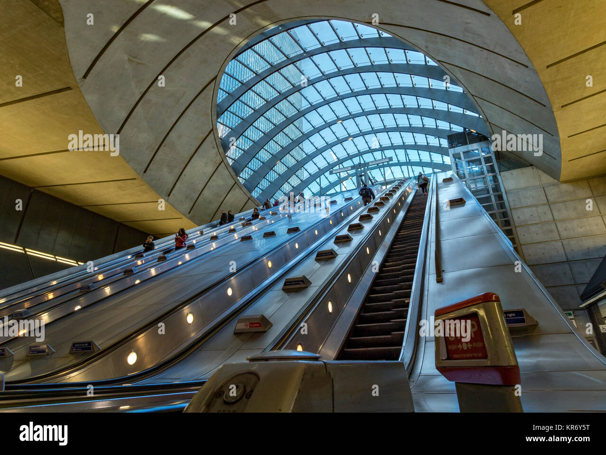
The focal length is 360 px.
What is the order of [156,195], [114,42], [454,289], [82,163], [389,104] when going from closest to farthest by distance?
[454,289]
[114,42]
[82,163]
[156,195]
[389,104]

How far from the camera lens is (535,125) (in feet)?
53.7

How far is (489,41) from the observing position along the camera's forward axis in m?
12.2

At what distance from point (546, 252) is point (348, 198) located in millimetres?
12602

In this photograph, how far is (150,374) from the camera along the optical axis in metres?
4.45

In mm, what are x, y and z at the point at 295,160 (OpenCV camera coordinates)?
(-837, -7395, 40411)

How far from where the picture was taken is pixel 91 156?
45.7ft

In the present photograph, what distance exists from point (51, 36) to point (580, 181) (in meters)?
26.1

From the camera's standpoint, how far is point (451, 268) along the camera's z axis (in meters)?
6.57

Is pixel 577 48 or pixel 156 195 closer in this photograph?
pixel 577 48

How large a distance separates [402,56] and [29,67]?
897 inches

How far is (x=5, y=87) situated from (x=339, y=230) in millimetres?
10502

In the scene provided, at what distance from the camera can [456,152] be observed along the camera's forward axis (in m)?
28.4

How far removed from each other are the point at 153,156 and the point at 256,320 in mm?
13849

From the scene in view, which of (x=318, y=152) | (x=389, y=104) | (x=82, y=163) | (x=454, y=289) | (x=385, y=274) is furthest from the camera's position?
(x=318, y=152)

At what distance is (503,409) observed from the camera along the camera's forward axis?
1577 millimetres

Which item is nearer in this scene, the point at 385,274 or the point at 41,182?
the point at 385,274

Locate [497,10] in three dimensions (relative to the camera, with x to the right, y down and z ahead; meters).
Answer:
(5.20, -5.79, 9.71)

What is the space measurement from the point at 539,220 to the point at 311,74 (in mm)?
20146

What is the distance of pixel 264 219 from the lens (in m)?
18.7

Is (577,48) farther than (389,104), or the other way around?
(389,104)

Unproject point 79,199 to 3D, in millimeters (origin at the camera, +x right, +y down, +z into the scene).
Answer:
(-10851, -1349, 17770)

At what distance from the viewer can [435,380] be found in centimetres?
342
